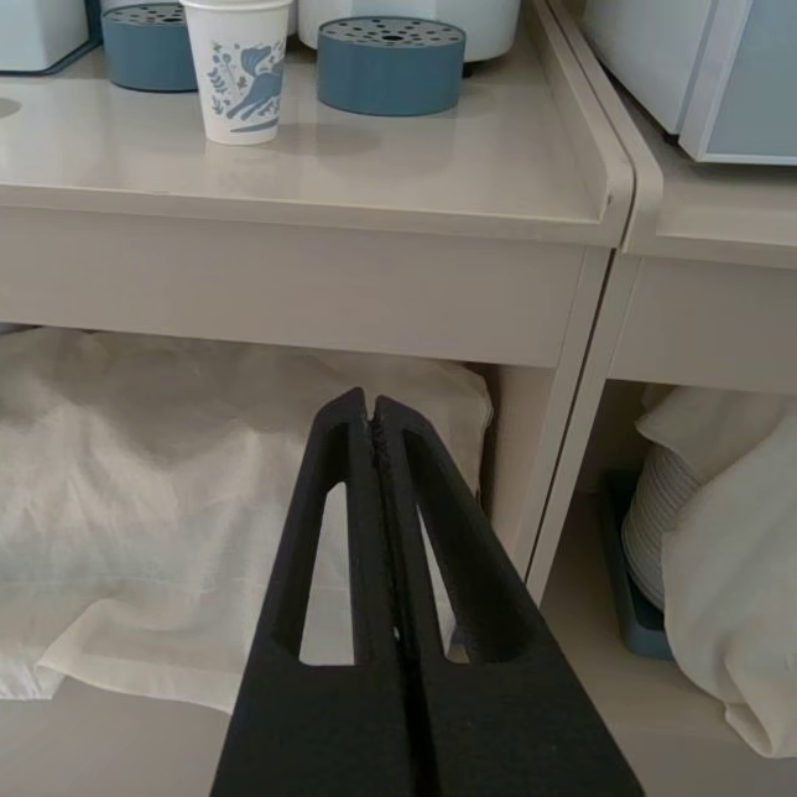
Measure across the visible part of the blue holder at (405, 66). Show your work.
Physical span: about 11.4 cm
Opposite edges: (317, 66), (463, 66)
Span in pixels = 463 - 317 = 146 px
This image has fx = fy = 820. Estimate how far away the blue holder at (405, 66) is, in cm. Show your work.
Distance from the camera = focal length * physical span / span in pixels = 820 * 11.4 / 146 = 64.0 cm
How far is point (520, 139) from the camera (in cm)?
59.6
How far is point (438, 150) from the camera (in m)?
0.575
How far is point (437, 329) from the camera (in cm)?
54.1
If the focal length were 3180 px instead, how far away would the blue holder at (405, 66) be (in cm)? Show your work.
Distance from the camera = focal length * physical span / span in pixels = 3180 * 11.4 / 146 = 248.3 cm
